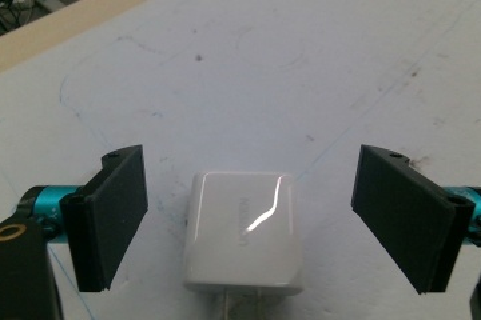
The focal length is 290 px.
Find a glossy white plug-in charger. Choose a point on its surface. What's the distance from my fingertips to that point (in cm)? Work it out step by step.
Where the fingertips would meet: pixel (249, 179), depth ≈ 11.4 cm
Glossy white plug-in charger: pixel (242, 244), depth ≈ 11.4 cm
Ahead = object depth − fingertip depth = 11.4 − 11.4 = 0.0 cm
Right of the fingertips ≈ -0.3 cm
Down from the fingertips ≈ 2.6 cm
Distance = √(ahead² + right² + down²) = √(0.0² + (-0.3)² + 2.6²) = 2.6 cm
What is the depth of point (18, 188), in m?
0.159
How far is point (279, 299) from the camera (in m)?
0.127
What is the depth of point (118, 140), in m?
0.174
